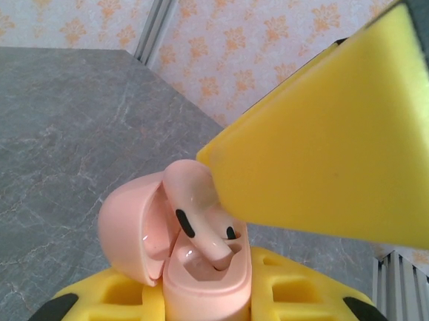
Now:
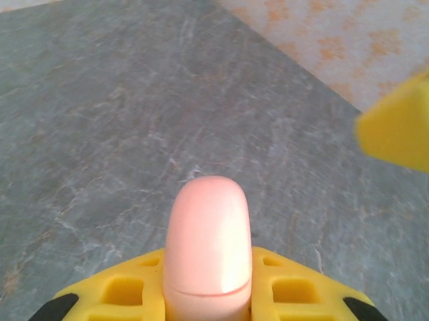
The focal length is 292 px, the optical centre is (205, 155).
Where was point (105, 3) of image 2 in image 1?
[48, 57]
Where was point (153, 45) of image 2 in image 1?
[92, 97]
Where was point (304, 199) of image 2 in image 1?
hidden
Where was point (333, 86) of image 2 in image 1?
hidden
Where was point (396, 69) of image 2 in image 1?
hidden
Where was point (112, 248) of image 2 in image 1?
[14, 288]
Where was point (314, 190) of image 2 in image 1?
hidden
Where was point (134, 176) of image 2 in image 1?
[55, 211]
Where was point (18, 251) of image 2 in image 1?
out of view
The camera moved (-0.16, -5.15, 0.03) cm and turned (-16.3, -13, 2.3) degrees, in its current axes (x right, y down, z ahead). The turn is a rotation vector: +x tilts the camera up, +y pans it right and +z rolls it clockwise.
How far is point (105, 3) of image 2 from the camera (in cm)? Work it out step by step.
In image 1: (48, 57)
Lens distortion: small
Without the rotation = (48, 57) rotated by (16.3, 13, -2.3) degrees = (105, -27)
Disparity in y = -27 - 3 = -30 px
Pixels from centre = -27 - 155 = -182 px
Depth = (focal length · move down - pixels from centre · move ahead) / disparity = (292 · (-5.15) - (-182) · 0.03) / (-30) = (-1503.8 - (-5.46)) / (-30) = -1498.34 / (-30) = 49.9 cm
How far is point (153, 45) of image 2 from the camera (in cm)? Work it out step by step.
In image 1: (92, 97)
Lens distortion: small
Without the rotation = (92, 97) rotated by (16.3, 13, -2.3) degrees = (152, 13)
Disparity in y = 13 - 45 = -32 px
Pixels from centre = 13 - 155 = -142 px
Depth = (focal length · move down - pixels from centre · move ahead) / disparity = (292 · (-5.15) - (-142) · 0.03) / (-32) = (-1503.8 - (-4.26)) / (-32) = -1499.54 / (-32) = 46.9 cm
